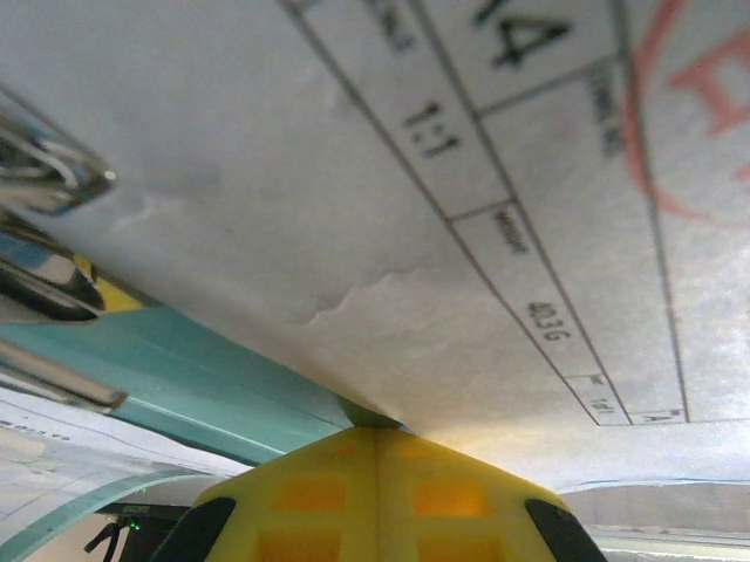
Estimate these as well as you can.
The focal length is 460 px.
### Camera view: the white paper sheet seen at [493, 251] left or right of the gripper?
right

### how much up/down does the arm need to go, in the tool frame, to face the white paper sheet seen at [493, 251] straight on
Report lengths in cm. Leave out the unit. Count up as positive.
5.5

### I'd like the distance from the camera to the white paper sheet seen at [493, 251]. Report lengths in cm. Leave out the unit.
4.5

